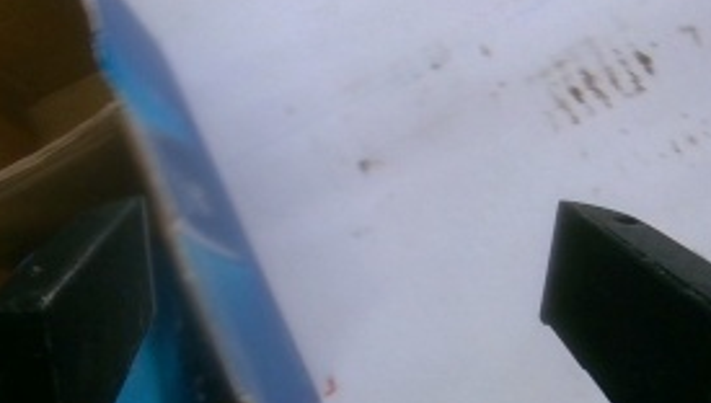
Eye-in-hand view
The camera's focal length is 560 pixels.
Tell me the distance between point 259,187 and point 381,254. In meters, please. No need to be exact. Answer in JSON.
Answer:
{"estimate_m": 0.08}
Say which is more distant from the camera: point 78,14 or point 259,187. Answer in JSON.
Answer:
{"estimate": "point 259,187"}
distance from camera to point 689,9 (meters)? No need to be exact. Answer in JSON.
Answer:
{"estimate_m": 0.36}
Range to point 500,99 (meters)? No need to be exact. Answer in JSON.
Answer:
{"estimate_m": 0.35}
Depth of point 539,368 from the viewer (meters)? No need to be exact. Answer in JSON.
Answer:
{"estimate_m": 0.34}
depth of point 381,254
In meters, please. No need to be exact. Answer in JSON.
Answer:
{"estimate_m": 0.34}
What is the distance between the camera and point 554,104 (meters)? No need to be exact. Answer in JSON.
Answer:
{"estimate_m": 0.35}
